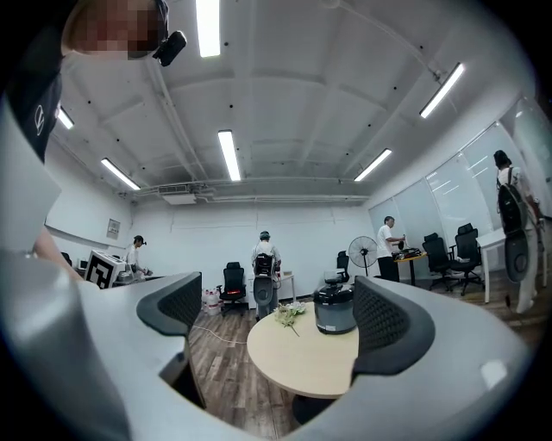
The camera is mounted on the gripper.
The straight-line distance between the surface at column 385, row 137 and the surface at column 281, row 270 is 4.76 meters.
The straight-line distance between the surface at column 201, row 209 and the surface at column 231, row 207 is 0.99 meters.
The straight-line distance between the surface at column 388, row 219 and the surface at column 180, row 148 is 4.99 meters.
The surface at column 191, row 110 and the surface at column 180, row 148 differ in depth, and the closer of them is the surface at column 191, row 110.
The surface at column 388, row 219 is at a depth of 2.39 meters.
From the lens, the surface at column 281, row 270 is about 3.52 meters away.
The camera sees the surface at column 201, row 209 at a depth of 3.83 meters.
